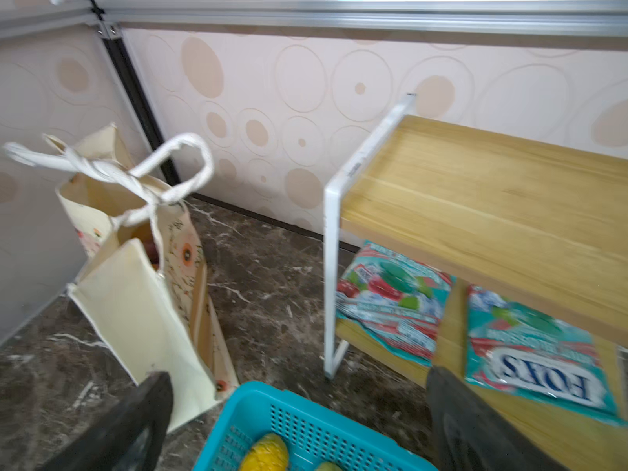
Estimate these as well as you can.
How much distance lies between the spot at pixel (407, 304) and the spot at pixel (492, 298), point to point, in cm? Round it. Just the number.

10

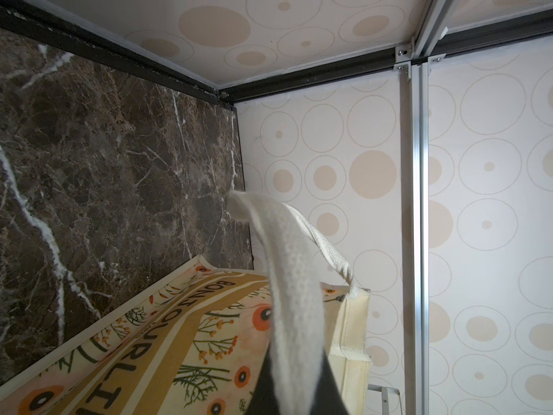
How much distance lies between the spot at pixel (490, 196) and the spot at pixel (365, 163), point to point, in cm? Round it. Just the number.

26

